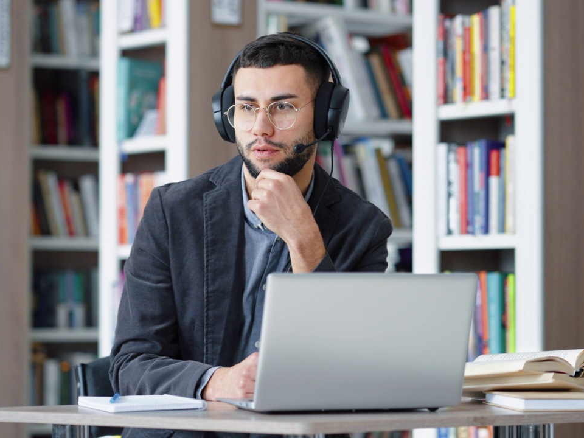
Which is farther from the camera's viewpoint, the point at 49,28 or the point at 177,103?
the point at 49,28

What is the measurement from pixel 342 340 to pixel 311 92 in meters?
0.73

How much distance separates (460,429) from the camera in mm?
2529

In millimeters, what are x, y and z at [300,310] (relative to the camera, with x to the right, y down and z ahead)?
(10, 115, 1110)

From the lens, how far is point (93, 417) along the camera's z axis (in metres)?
1.18

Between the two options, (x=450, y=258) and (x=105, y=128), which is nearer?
(x=450, y=258)

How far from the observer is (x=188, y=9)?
3079 mm

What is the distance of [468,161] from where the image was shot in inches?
104

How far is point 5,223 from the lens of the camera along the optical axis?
378 centimetres

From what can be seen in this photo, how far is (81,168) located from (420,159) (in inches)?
91.1

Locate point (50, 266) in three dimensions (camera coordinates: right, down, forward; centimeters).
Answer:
(-118, 23, 439)

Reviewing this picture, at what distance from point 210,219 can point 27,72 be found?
2375 mm

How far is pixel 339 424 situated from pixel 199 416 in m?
0.19

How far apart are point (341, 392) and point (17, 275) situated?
290 centimetres

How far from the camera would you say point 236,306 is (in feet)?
5.48

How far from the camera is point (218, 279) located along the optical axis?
65.8 inches

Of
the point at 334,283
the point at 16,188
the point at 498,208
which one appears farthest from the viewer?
the point at 16,188

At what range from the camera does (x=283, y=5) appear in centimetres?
344

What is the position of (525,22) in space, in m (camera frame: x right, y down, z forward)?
(0.67, -0.56, 2.52)

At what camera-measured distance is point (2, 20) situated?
3750mm

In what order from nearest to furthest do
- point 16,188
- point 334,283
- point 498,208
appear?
point 334,283
point 498,208
point 16,188

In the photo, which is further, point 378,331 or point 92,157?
point 92,157

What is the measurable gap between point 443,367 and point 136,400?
438 millimetres
